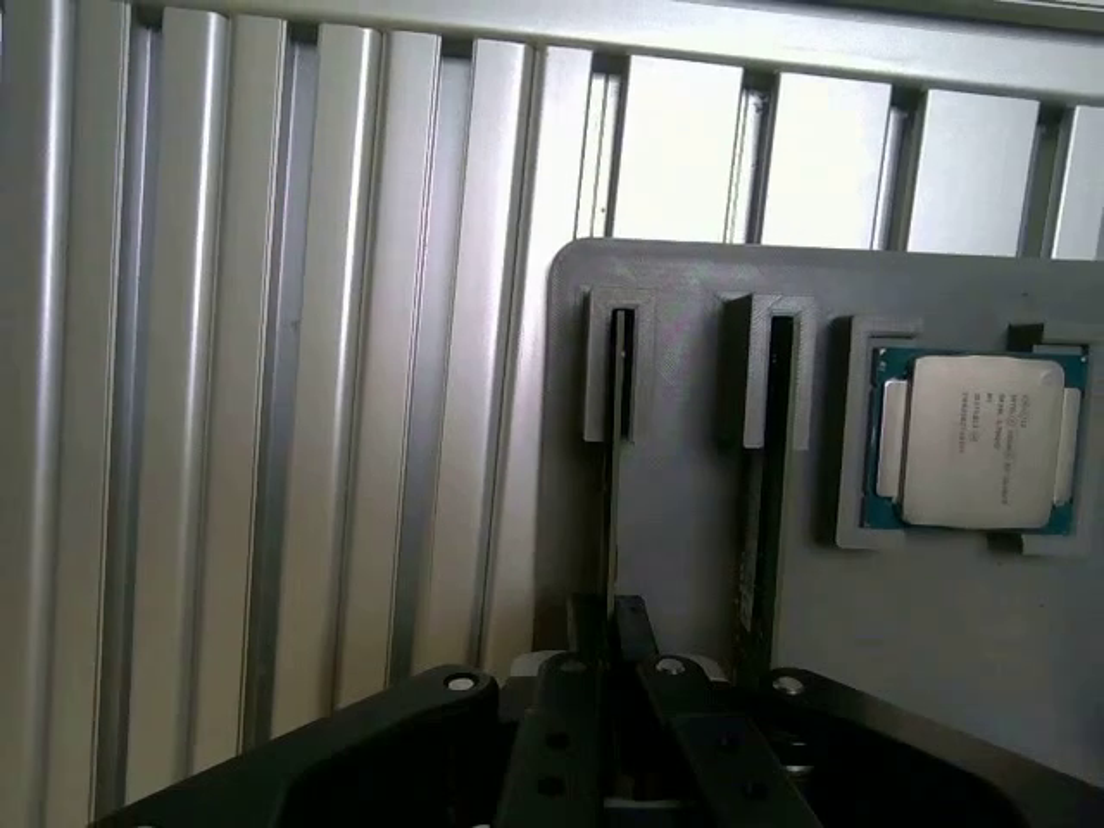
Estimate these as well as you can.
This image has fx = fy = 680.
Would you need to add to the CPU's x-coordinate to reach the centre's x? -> no
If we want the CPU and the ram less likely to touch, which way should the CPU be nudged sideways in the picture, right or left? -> right
